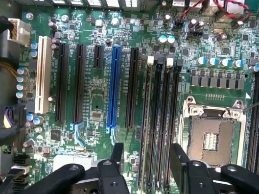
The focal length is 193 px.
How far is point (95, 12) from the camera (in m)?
0.223
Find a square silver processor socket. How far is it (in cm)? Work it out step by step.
Position in the image: (214, 138)
Edges: (189, 139), (231, 143)
Span in pixels = sqrt((231 - 189)^2 + (143 - 139)^2) = 42 px
True span ≈ 4.8 cm
Depth = focal length * true span / span in pixels = 193 * 4.8 / 42 = 22.1 cm
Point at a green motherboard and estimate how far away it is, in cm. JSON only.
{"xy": [94, 106], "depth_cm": 22.8}
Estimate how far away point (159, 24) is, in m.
0.222
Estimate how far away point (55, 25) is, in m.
0.220
